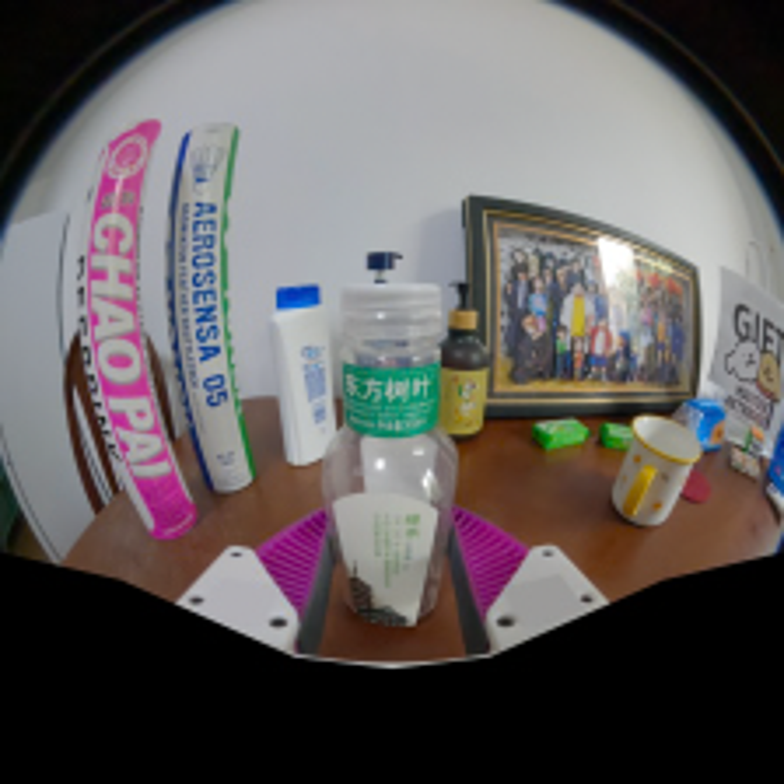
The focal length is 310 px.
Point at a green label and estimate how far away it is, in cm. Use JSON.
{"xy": [376, 400], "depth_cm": 10.2}
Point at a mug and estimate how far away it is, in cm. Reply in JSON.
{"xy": [645, 470], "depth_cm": 18.5}
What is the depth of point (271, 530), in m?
0.239
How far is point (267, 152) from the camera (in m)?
0.391
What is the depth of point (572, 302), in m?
0.420
